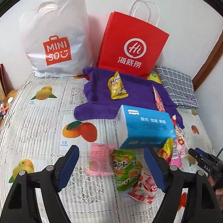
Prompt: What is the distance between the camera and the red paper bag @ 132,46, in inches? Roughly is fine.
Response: About 13 inches.

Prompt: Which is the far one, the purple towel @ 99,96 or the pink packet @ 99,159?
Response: The purple towel.

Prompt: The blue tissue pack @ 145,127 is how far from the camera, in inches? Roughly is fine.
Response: About 9 inches.

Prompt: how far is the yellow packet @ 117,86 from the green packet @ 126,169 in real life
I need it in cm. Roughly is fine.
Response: About 24 centimetres.

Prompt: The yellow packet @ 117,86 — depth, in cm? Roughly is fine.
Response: About 32 centimetres.

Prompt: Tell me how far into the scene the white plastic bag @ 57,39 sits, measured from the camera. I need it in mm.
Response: About 231 millimetres.

